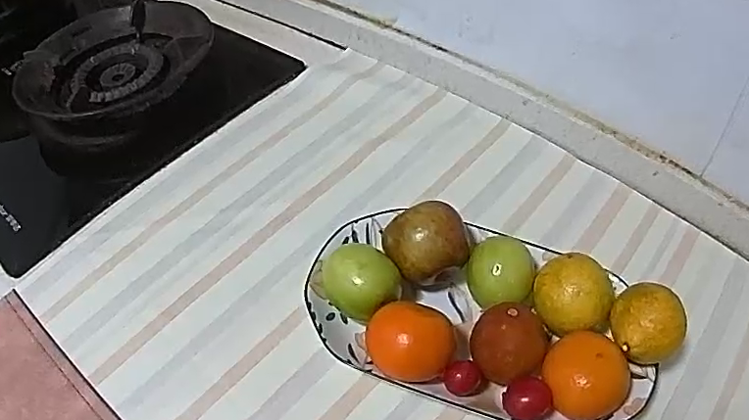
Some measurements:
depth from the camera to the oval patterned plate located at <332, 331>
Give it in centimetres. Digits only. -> 44.5
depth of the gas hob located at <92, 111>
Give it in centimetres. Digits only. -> 61.0
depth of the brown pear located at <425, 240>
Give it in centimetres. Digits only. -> 43.8
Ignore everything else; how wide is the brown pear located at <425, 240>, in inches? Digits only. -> 2.4
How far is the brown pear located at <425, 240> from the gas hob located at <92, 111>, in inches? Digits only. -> 16.2
